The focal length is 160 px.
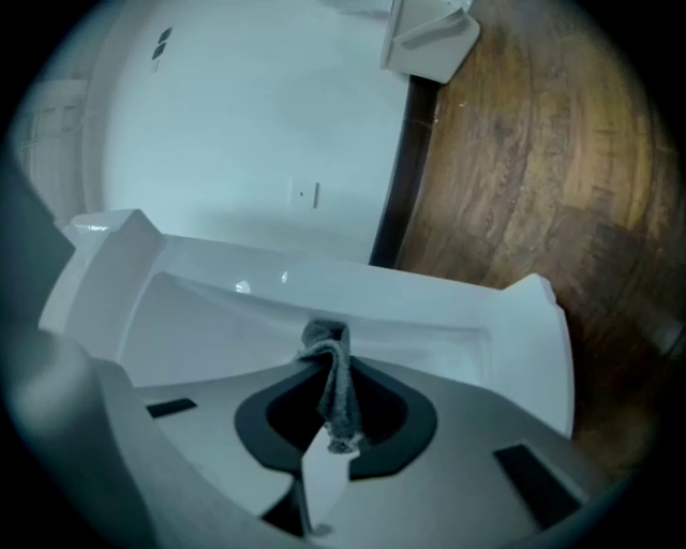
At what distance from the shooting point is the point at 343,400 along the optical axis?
0.263 feet

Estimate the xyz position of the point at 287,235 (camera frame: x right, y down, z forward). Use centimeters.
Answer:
(-21.2, -14.2, 58.7)

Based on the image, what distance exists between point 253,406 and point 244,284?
8.8cm

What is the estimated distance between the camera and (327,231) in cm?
57.5

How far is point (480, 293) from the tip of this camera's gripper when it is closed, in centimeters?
13.3

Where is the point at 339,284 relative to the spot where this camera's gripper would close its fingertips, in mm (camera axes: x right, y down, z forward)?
(4, -44, 8)

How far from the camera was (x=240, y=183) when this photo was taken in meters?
0.486

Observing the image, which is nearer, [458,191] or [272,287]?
[272,287]

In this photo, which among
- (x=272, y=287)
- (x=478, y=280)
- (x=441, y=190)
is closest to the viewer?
(x=272, y=287)

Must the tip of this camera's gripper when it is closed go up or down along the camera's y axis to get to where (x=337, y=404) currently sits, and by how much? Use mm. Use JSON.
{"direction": "down", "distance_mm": 25}

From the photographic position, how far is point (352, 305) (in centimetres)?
11.8

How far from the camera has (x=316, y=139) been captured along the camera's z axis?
414 millimetres

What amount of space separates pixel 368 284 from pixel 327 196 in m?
0.480

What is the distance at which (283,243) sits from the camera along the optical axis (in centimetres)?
60.5

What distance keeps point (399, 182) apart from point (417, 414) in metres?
0.562

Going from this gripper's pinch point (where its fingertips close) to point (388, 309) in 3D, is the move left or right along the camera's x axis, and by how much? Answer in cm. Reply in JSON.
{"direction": "right", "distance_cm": 4.0}

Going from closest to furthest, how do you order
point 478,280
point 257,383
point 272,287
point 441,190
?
point 257,383, point 272,287, point 478,280, point 441,190

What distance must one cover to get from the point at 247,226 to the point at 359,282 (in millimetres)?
630

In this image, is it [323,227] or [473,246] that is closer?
[473,246]

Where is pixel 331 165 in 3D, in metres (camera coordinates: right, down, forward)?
(-0.038, -0.338, 0.456)

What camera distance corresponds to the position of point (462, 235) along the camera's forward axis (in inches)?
10.32

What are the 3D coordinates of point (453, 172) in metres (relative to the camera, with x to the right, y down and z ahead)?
(0.246, -0.225, 0.286)

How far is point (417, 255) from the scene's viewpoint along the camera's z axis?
1.454ft

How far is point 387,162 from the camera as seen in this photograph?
44.3 cm

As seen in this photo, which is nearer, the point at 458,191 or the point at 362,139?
the point at 458,191

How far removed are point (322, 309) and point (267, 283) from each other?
1.80 inches

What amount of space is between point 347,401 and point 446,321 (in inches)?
3.79
